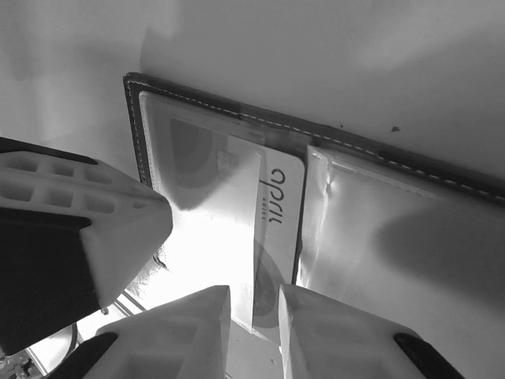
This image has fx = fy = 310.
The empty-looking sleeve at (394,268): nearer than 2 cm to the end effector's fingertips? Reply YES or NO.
NO.
